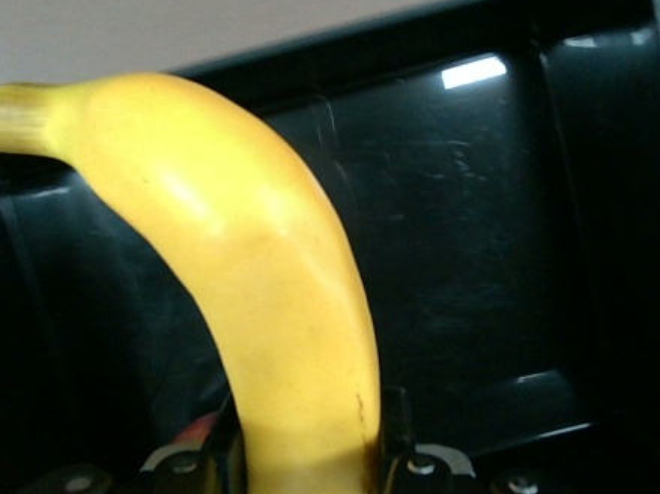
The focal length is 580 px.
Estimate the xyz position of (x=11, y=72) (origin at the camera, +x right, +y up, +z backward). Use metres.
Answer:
(-0.168, 0.093, -0.309)

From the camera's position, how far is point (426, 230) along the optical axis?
316 mm

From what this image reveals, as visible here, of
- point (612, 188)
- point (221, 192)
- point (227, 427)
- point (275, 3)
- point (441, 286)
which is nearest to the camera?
point (221, 192)

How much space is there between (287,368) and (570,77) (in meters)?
0.232

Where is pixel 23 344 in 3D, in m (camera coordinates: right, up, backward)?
(-0.158, -0.050, -0.307)

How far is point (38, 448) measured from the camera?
0.300m

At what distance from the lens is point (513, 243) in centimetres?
31.6

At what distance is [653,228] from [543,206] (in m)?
0.075

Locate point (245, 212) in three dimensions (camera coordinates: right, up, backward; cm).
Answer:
(-1.7, 0.7, -11.9)

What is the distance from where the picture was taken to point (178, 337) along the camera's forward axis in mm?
329

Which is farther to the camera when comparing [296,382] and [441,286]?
[441,286]

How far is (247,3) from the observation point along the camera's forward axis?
0.985ft

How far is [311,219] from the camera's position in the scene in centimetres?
12.5

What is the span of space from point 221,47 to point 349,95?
0.072m

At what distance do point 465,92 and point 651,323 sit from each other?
0.147m

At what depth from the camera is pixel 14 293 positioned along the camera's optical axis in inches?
12.24

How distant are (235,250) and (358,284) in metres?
0.030

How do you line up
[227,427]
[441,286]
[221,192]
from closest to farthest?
[221,192] < [227,427] < [441,286]

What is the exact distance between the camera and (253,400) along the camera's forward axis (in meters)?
0.131

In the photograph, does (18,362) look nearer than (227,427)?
No

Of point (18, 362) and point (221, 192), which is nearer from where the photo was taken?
point (221, 192)

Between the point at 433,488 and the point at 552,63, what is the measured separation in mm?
250

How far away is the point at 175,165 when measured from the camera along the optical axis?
0.119 metres
